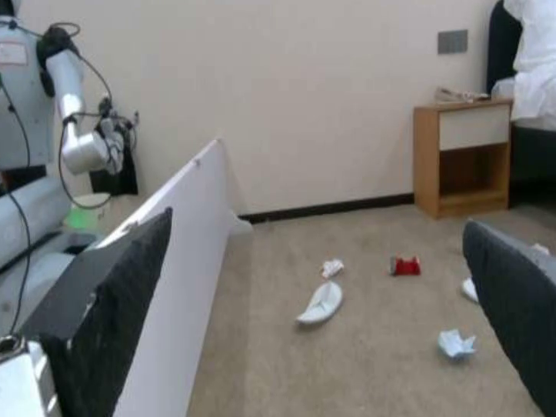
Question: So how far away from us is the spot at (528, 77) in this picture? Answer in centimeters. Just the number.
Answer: 180

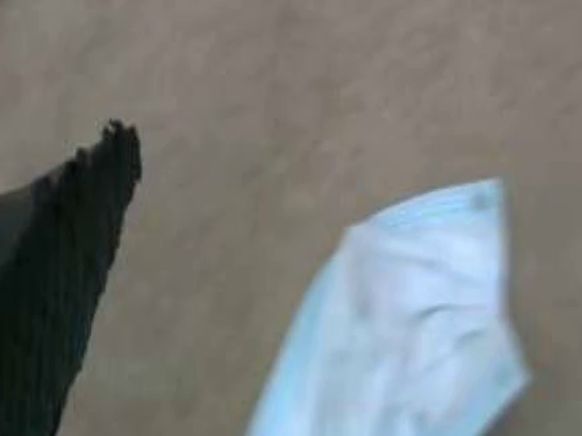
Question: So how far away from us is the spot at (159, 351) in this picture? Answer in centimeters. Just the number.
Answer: 34

